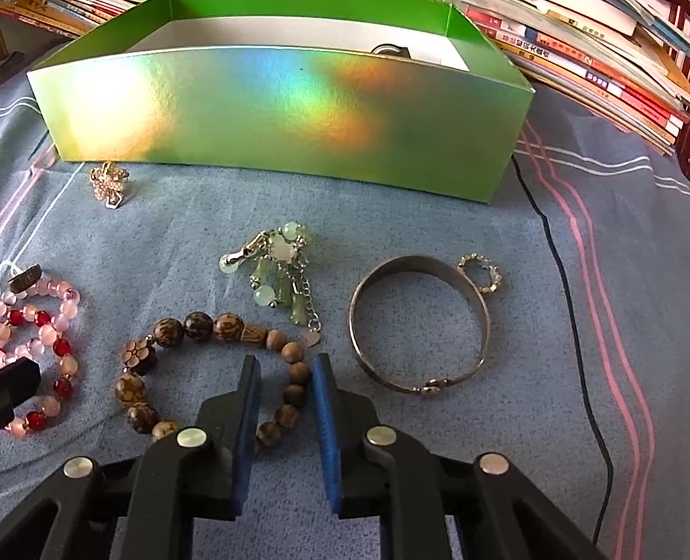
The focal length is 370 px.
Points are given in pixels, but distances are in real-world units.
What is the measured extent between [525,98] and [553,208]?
0.083m

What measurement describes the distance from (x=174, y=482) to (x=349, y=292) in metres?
0.107

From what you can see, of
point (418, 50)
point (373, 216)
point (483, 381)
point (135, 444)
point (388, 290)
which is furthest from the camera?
point (418, 50)

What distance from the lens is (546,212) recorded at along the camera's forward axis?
0.652ft

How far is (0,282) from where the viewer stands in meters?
0.131

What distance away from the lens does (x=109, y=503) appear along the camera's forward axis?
0.056 m

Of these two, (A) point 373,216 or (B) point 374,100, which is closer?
(B) point 374,100

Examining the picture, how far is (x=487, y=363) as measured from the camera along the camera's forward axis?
14.1 cm

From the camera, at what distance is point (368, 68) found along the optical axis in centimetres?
14.0

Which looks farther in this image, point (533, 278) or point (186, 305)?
point (533, 278)

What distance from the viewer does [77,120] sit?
160mm

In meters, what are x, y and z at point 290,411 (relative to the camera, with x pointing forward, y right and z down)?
(0.119, -0.017, 0.044)

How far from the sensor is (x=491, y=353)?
144mm

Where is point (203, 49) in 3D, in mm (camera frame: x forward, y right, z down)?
(133, -59, -104)

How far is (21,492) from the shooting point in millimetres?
81

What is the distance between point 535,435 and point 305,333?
0.102 metres

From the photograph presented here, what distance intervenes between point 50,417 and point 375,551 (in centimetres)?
12.8
